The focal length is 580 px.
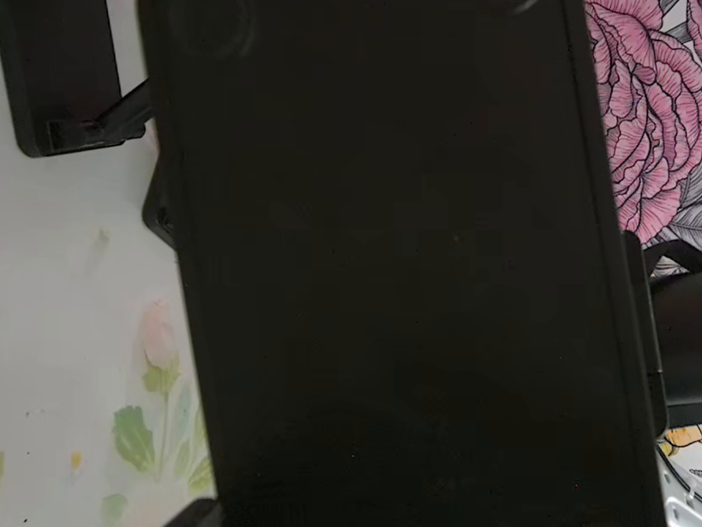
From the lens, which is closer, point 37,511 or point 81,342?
point 37,511

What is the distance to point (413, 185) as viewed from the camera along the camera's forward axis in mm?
84

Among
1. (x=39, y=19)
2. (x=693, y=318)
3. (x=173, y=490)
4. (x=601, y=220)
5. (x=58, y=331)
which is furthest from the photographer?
(x=173, y=490)

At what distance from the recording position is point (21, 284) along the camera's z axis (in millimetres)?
349

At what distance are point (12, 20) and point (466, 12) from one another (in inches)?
12.42

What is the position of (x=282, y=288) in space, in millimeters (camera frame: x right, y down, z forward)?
(-9, 3, 90)

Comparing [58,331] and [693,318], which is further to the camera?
[58,331]

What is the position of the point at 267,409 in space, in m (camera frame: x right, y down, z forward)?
(-0.011, 0.019, 0.092)

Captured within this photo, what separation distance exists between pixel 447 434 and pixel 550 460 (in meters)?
0.01

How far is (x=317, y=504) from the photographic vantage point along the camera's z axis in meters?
0.09

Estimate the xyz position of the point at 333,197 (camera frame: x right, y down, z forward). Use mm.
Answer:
(-2, -9, 87)

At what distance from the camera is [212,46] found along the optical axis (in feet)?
0.30

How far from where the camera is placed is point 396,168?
8.5cm

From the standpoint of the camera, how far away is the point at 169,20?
0.302ft

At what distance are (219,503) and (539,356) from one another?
0.05m

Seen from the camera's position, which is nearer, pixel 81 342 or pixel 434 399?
pixel 434 399

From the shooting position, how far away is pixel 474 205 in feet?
0.27

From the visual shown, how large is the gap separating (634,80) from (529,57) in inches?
26.41

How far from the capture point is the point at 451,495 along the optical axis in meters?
0.09

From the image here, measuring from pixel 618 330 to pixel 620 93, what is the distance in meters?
0.67

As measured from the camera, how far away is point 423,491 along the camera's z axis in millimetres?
86

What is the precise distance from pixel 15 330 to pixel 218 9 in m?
0.30

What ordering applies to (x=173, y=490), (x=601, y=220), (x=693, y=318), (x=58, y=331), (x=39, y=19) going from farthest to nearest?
(x=173, y=490) > (x=58, y=331) > (x=39, y=19) > (x=693, y=318) > (x=601, y=220)
